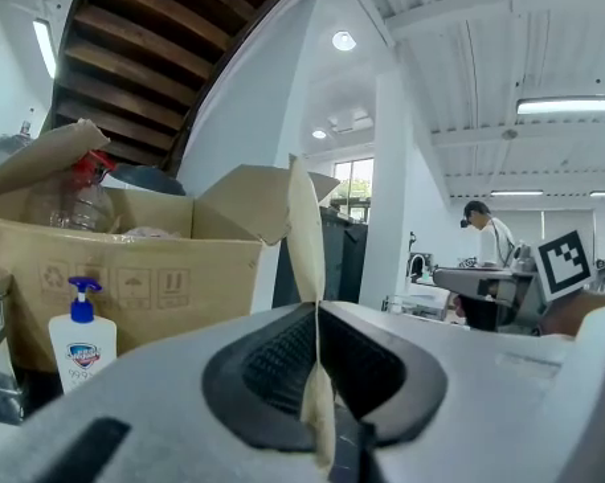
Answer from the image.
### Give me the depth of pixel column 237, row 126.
3.2 ft

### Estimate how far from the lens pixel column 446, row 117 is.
6.2 ft

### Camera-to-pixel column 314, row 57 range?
2.4 ft

